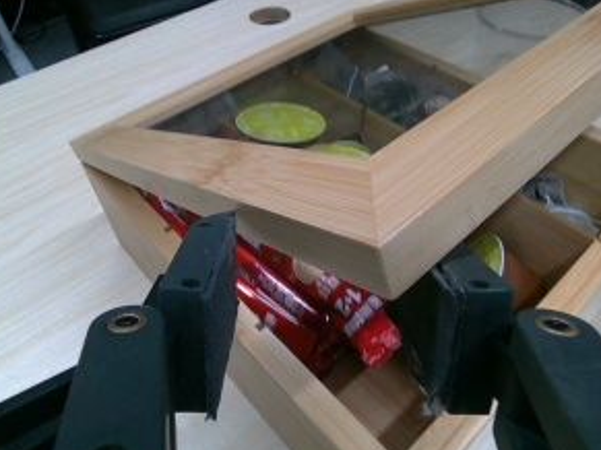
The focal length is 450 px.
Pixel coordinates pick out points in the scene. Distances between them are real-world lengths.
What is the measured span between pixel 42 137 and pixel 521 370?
1.377ft

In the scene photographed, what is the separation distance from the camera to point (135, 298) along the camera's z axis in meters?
0.272

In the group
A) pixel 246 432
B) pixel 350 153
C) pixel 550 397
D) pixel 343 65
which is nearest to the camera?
pixel 550 397

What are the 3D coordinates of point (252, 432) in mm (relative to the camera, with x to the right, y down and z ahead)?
(-24, 103, 220)

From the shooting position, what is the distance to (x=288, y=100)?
0.291 metres

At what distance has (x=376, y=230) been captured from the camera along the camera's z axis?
0.266ft

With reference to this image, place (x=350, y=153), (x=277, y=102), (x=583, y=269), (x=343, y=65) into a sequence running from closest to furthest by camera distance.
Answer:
(x=583, y=269) < (x=350, y=153) < (x=277, y=102) < (x=343, y=65)

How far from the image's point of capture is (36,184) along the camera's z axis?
1.119ft

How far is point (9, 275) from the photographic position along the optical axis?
283 millimetres

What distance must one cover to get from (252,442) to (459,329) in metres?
0.175

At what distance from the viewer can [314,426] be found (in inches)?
6.01

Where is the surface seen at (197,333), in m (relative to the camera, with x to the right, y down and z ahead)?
(-0.017, 0.018, 0.073)

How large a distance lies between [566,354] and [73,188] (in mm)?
350

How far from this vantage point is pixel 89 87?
0.434m

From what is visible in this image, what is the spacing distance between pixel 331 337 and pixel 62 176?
27.2cm

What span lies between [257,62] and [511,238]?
7.29 inches

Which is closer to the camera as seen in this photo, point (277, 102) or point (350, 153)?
point (350, 153)

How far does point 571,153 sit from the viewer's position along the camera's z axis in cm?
26.4

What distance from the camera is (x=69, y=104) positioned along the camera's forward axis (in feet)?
1.367

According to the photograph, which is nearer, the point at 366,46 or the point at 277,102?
the point at 277,102

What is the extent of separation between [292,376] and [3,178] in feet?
1.028

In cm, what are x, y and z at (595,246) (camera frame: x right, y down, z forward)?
(12.8, 0.9, 20.0)

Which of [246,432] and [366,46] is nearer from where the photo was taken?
[246,432]
